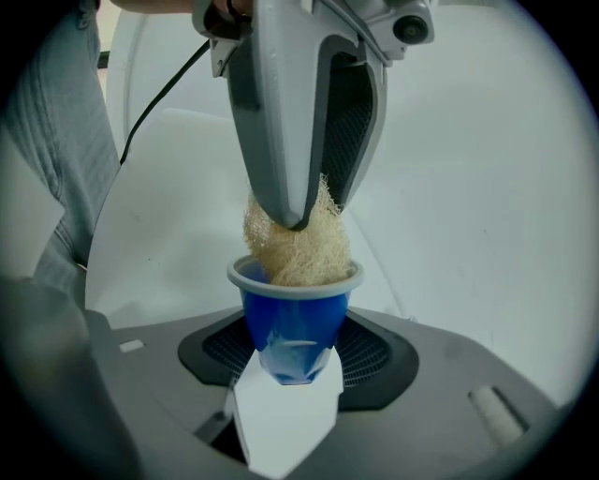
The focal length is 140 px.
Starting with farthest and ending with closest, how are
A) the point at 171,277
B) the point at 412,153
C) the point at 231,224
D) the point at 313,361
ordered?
the point at 412,153, the point at 231,224, the point at 171,277, the point at 313,361

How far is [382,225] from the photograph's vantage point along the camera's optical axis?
0.410m

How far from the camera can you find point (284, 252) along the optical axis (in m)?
0.069

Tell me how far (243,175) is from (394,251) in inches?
18.03

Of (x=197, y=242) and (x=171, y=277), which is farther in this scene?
(x=197, y=242)

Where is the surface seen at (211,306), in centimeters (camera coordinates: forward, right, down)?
(14.0, -10.0, 8.0)

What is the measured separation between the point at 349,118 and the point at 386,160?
441 millimetres

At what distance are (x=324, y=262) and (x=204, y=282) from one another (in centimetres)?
15.6

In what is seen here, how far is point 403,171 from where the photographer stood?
34.3cm

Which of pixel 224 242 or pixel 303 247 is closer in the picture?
pixel 303 247

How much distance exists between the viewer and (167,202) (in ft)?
0.546

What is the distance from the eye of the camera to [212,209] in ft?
0.672

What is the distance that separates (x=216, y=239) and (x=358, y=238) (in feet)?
1.211

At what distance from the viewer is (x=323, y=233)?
0.069 metres

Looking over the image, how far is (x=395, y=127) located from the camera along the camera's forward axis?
33.4cm

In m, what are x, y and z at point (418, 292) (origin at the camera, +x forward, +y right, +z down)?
(0.321, 0.351, 0.162)

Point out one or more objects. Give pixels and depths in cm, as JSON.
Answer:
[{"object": "blue plastic cup", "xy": [298, 323], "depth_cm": 5.5}]

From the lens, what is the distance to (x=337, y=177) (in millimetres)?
75
